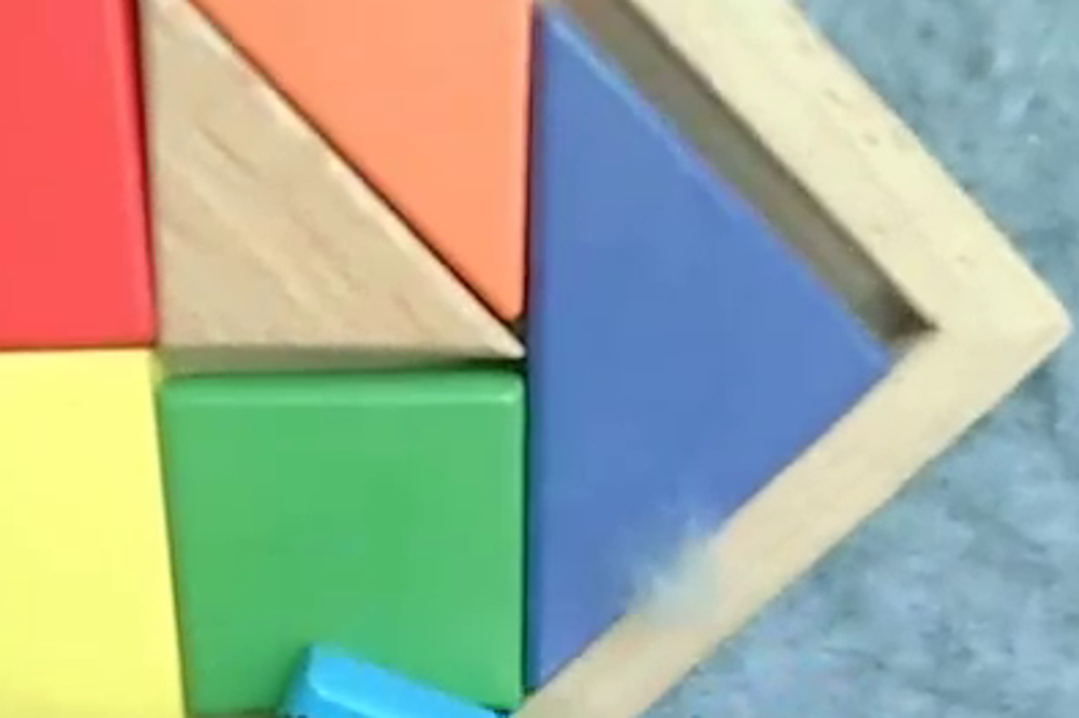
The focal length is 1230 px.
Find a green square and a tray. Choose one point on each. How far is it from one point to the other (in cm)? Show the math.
Green square: at (342, 530), depth ≈ 11.7 cm
Tray: at (801, 102), depth ≈ 10.0 cm
Difference across the image ≈ 5.2 cm
Depth difference = 11.7 − 10.0 = 1.7 cm
Distance = √(difference across the image² + depth difference²) = √(5.2² + 1.7²) = 5.5 cm
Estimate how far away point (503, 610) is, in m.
0.12
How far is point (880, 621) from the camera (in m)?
0.12
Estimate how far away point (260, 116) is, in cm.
10.3
